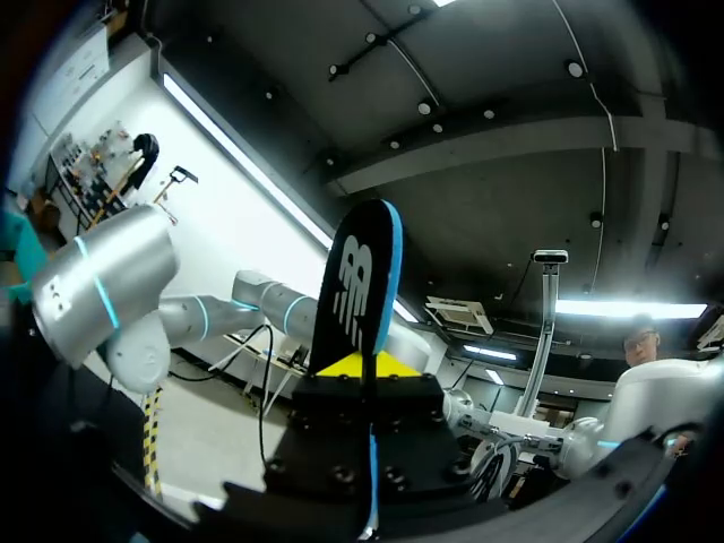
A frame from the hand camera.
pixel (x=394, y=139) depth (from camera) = 2.20 metres
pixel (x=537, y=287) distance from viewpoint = 2.95 metres
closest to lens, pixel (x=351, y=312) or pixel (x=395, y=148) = pixel (x=351, y=312)
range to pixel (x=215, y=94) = 1.95 metres
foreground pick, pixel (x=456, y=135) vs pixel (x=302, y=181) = pixel (x=456, y=135)
